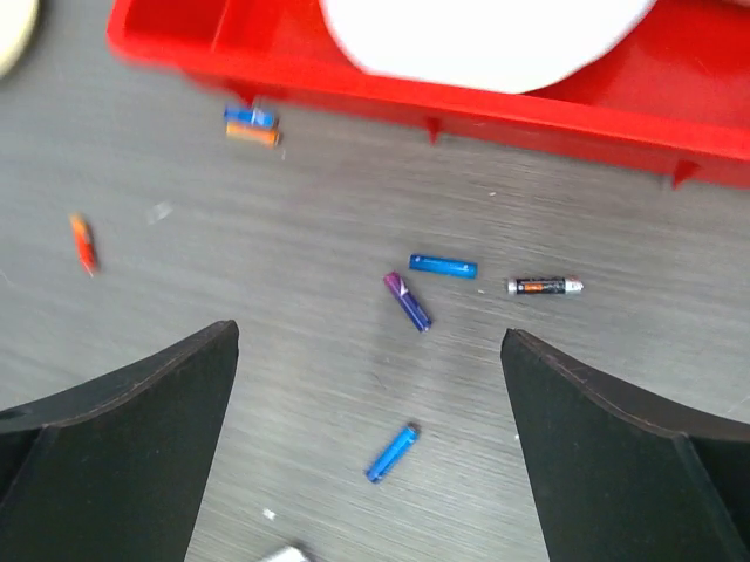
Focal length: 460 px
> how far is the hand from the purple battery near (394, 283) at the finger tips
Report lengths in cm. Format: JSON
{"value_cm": 14.8}
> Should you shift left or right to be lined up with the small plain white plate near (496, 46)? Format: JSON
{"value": "right"}
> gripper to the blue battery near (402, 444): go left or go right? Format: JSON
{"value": "right"}
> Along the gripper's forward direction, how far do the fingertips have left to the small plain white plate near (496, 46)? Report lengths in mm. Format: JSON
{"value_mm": 215}
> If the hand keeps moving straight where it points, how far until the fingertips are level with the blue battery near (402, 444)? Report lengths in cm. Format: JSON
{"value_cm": 2.2}
